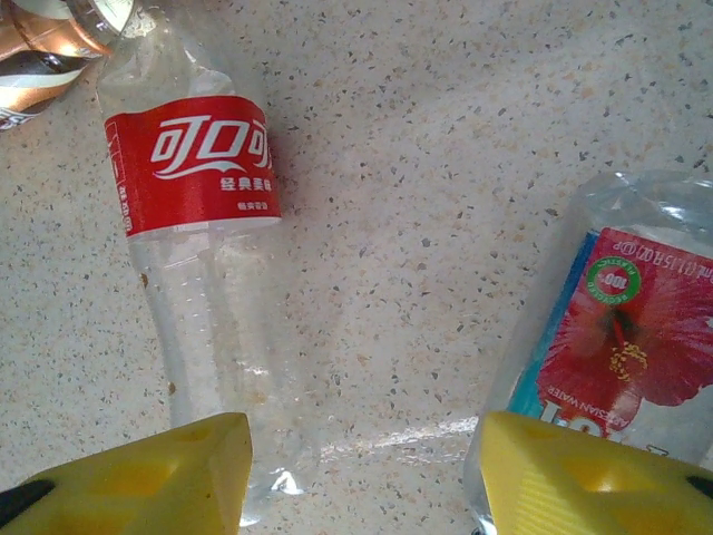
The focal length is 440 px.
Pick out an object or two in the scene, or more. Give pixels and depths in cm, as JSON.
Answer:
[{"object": "red-labelled bottle", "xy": [195, 223], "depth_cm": 15.3}, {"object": "hibiscus-labelled bottle", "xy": [624, 336], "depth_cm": 11.4}]

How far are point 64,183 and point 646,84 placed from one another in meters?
0.294

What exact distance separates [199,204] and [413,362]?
109mm

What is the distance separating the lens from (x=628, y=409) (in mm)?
115

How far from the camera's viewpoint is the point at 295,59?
196 millimetres

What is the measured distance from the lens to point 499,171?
0.172 meters

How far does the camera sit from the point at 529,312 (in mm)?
173

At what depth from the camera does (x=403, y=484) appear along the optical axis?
0.200m

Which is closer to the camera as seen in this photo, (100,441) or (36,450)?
(100,441)

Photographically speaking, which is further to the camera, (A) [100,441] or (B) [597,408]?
(A) [100,441]

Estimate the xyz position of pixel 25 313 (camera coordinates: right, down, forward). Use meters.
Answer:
(-0.216, 0.027, 0.279)

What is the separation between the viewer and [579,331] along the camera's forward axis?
0.393 ft

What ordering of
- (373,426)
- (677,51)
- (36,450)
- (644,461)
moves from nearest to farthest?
(644,461), (677,51), (373,426), (36,450)

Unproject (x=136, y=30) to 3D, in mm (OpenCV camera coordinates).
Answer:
(-89, -97, 173)

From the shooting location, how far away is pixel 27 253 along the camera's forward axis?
0.272 m

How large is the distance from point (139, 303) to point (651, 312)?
23.9 centimetres

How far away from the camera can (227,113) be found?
15.4cm

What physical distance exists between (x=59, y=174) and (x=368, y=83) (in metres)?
0.195
